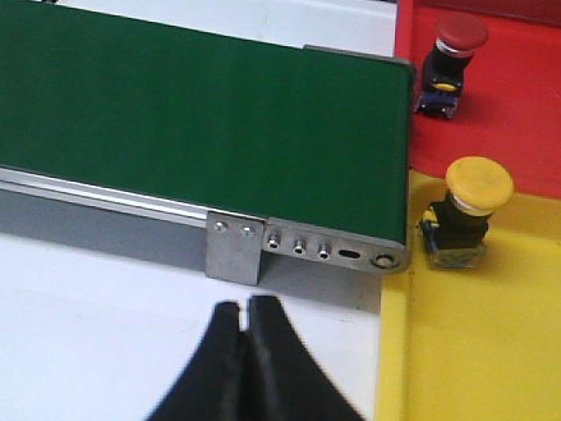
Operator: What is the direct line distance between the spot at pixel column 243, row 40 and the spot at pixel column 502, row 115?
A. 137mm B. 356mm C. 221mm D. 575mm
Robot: C
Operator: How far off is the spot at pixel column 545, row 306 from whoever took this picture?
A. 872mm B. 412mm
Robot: B
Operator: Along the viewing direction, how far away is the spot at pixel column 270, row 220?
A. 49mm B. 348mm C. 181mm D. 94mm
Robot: B
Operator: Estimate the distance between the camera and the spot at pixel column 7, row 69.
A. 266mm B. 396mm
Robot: B
